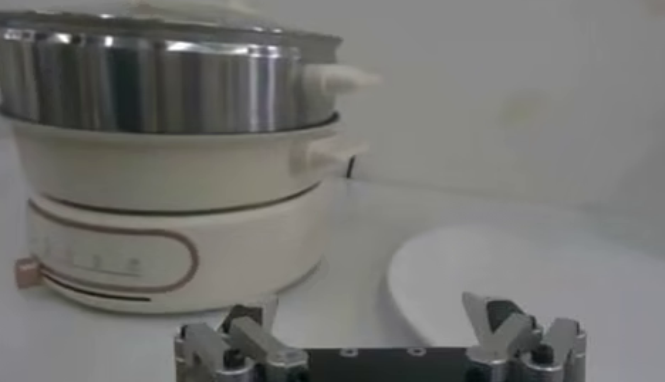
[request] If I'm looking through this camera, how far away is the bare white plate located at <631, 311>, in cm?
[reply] About 40.9 cm.
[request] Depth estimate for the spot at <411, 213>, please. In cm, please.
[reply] About 64.4 cm.
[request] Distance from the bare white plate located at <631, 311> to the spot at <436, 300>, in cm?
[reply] About 18.1 cm.
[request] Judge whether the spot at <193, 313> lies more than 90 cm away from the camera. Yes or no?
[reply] No.
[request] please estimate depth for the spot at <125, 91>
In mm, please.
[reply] About 313 mm.
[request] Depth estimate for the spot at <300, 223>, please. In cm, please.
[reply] About 40.3 cm.
